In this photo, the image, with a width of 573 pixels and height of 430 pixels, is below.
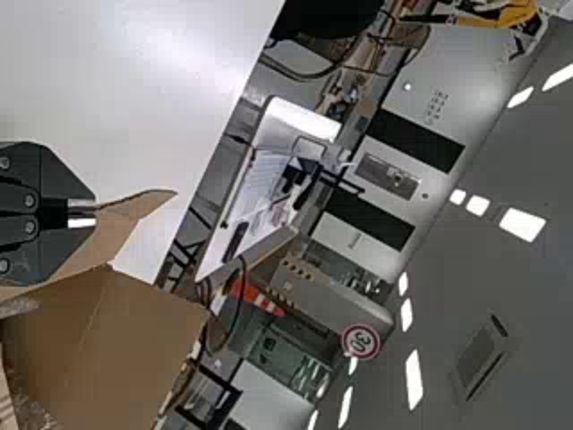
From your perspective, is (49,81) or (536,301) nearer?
(49,81)

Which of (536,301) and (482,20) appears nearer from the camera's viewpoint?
(536,301)

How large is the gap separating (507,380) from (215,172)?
2.93 metres

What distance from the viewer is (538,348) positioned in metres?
3.21

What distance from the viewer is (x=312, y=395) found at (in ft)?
35.97

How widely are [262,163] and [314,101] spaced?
364.9 centimetres

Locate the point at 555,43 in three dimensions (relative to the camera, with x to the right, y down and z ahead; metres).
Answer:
(5.478, -3.505, 8.383)

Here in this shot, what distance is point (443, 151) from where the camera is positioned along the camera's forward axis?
1005.9cm

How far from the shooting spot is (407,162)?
1034.6 centimetres

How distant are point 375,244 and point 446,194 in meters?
2.20

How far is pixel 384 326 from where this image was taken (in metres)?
8.06

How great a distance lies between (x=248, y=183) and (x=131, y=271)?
2.029 ft

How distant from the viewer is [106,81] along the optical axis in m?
0.30

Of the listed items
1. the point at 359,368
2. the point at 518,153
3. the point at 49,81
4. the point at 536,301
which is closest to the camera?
the point at 49,81

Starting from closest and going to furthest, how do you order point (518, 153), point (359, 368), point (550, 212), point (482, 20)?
1. point (550, 212)
2. point (482, 20)
3. point (518, 153)
4. point (359, 368)

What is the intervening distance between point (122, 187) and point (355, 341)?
4877mm

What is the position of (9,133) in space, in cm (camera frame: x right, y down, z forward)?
(-18.6, -5.5, 24.3)

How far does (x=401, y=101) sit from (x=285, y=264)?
5.25 meters

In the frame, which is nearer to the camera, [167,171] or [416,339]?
[167,171]

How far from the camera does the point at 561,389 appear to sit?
8.949ft

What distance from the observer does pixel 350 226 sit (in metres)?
10.95

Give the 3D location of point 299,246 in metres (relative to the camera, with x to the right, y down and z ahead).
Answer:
(0.341, 0.861, 10.742)

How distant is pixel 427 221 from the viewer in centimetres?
1033.7
